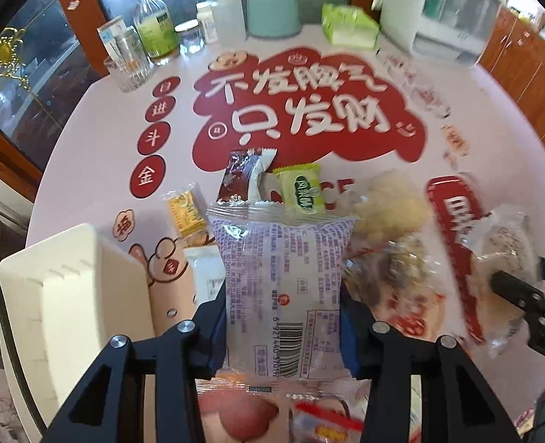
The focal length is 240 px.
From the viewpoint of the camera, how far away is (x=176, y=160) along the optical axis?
26.6 cm

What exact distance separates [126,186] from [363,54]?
0.466m

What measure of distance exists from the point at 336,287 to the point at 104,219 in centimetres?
28.4

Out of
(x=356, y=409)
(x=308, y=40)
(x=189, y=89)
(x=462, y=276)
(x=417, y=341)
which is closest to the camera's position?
(x=417, y=341)

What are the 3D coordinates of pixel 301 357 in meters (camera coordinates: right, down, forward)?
(0.012, 0.057, 0.087)

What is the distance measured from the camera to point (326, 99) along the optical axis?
0.957ft

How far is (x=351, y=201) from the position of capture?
0.677 ft

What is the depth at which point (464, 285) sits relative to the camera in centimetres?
18.4

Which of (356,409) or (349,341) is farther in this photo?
(356,409)

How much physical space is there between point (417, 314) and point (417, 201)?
0.362 feet

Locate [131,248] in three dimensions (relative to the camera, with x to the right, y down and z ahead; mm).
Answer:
(-157, 29, 227)

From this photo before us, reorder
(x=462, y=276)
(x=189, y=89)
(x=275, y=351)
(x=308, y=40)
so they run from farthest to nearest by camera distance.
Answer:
(x=308, y=40) > (x=189, y=89) > (x=462, y=276) > (x=275, y=351)

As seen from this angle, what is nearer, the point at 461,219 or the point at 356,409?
the point at 356,409

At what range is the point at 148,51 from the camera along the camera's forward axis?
33.8 cm

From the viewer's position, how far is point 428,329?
0.174 m

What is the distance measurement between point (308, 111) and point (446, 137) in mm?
210

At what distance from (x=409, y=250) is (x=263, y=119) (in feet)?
0.747

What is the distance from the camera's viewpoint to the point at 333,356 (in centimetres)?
8.9

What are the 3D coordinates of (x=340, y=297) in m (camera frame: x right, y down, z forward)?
(0.029, 0.033, 0.095)

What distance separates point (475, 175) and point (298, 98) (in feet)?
0.911

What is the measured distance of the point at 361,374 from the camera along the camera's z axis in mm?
62

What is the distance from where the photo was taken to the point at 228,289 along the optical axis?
3.68 inches

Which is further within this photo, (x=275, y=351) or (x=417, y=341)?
(x=275, y=351)
